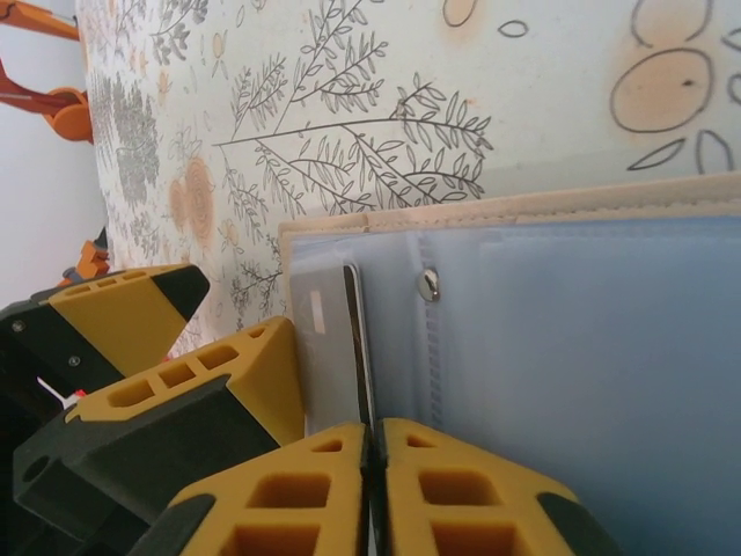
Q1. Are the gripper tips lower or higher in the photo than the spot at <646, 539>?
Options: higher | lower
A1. higher

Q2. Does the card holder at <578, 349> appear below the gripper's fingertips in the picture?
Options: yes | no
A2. no

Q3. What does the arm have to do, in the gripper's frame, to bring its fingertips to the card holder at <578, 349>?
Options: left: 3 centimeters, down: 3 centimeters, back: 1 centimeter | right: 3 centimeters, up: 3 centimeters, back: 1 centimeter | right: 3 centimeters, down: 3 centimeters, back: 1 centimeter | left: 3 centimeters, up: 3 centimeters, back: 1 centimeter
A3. right: 3 centimeters, up: 3 centimeters, back: 1 centimeter

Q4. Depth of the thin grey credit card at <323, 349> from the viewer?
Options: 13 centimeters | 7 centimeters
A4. 13 centimeters

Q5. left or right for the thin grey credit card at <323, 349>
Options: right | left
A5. left

